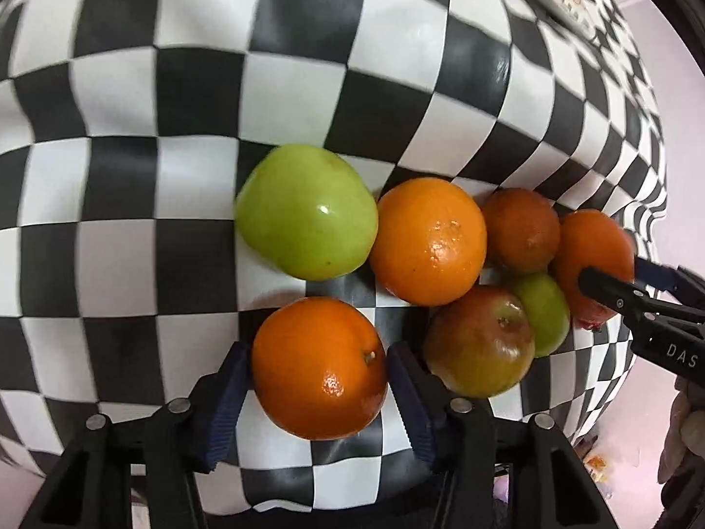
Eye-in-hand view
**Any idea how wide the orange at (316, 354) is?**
approximately 2.0 inches

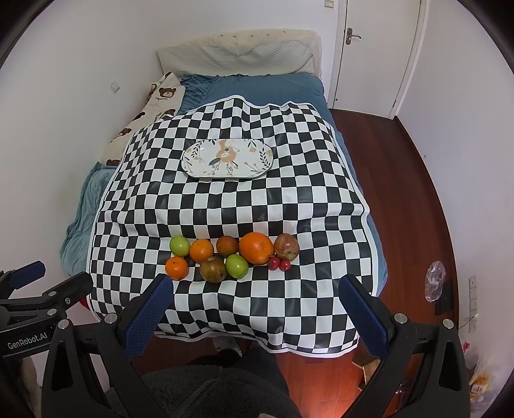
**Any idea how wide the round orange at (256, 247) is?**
approximately 2.7 inches

